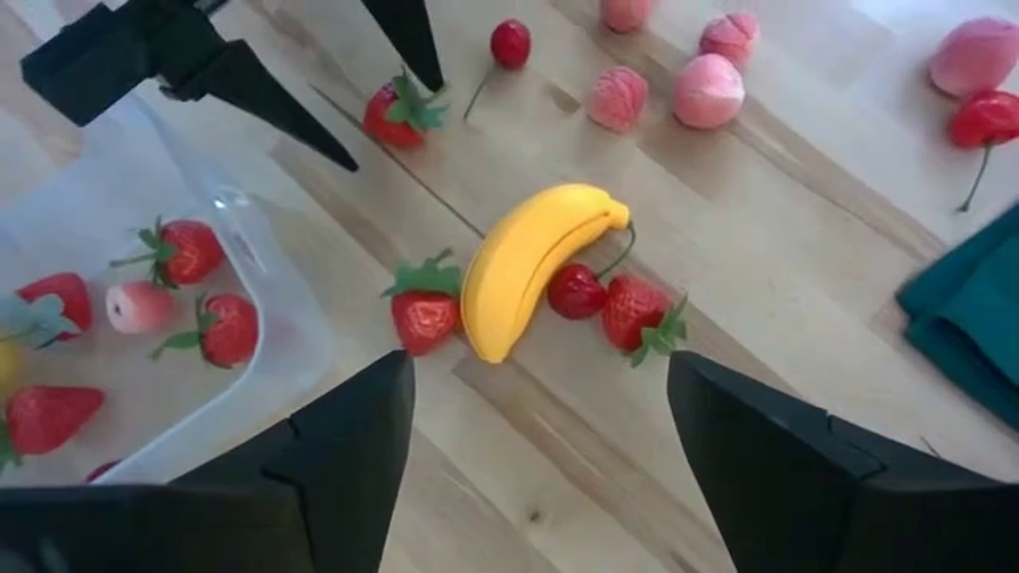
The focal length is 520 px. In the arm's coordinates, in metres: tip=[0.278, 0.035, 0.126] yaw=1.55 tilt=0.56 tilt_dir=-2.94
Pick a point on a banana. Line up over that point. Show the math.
Banana: pixel (534, 266)
Where the gripper would land: (572, 379)
Gap right in the picture ≈ -0.014 m
Gap up in the picture ≈ 0.048 m
Picture right, in the arm's axes = (cos(yaw), sin(yaw)) = (cos(1.55), sin(1.55)) = (0.021, 1.000)
Picture up, in the arm's axes = (-sin(yaw), cos(yaw)) = (-1.000, 0.021)
Move = gap right × picture right + gap up × picture up = -0.014 × (0.021, 1.000) + 0.048 × (-1.000, 0.021) = (-0.048, -0.013) m
Target = tip + move = (0.278, 0.035) + (-0.048, -0.013) = (0.230, 0.022) m
Distance to move = √((-0.048)² + (-0.013)²) = 0.050 m
Already lined up (within 0.02 m)? 0.050 ≥ 0.02, so no
